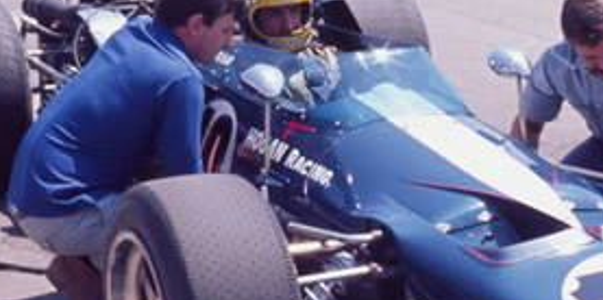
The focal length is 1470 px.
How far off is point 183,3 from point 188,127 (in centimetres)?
46

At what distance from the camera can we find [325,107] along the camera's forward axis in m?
5.07

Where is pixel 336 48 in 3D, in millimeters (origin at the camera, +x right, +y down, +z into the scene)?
(137, -398, 5822)

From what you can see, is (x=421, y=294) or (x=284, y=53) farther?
(x=284, y=53)

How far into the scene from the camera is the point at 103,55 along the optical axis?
5277 millimetres

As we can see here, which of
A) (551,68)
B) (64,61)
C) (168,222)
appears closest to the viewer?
(168,222)

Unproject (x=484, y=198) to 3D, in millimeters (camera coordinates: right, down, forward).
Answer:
(562, 150, 4516)

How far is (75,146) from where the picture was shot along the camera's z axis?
5.22 m

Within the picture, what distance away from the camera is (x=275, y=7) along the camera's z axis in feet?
18.2

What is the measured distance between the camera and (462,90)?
908 centimetres

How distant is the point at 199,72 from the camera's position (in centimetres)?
562

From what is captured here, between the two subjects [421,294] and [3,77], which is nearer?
[421,294]

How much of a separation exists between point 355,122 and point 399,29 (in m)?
2.69

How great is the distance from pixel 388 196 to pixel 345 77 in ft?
2.11

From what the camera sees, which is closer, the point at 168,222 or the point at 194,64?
the point at 168,222

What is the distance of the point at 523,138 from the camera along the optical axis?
20.0 ft

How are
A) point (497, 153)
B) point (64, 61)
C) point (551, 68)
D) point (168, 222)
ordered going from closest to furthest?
point (168, 222), point (497, 153), point (551, 68), point (64, 61)

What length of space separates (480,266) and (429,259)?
0.20 metres

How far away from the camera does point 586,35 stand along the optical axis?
5.37 m

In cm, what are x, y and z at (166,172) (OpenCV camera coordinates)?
(-46, 8, 504)

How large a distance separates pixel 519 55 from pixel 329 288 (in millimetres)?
1237

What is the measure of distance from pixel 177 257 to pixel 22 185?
1.50 m

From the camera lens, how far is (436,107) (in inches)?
201
